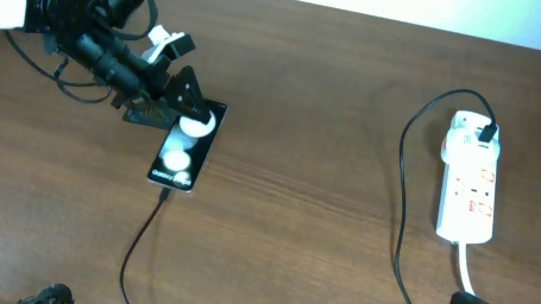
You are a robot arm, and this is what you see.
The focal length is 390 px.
I'm checking: the surface at (100, 75) further than 25 cm from the camera?
A) Yes
B) No
=> A) Yes
I'm checking: the surface at (464, 101) further than 90 cm from the camera?
A) Yes
B) No
=> B) No
I'm checking: the surface at (8, 253) further than 30 cm from the camera?
A) No
B) Yes
=> B) Yes
I'm checking: the surface at (472, 67) further than 30 cm from the camera?
A) Yes
B) No
=> A) Yes
I'm checking: the surface at (523, 113) further than 130 cm from the camera?
A) Yes
B) No
=> B) No
I'm checking: the surface at (184, 230) further than 100 cm from the camera?
A) No
B) Yes
=> A) No
Camera-to-surface at (134, 267) range?
A) 50.1 cm
B) 27.4 cm
=> A) 50.1 cm
How far would I have to move to get from the surface at (472, 67) to the surface at (8, 253) in a straight line?
A) 78.8 cm
B) 122.8 cm
=> A) 78.8 cm
